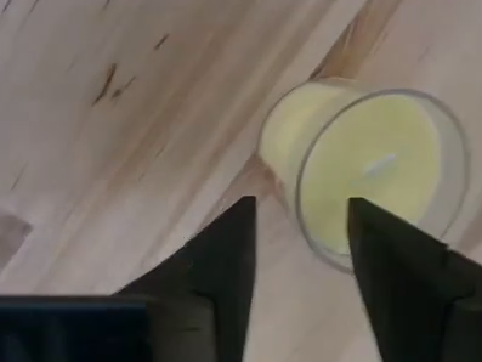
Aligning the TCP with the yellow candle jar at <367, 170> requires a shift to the right.
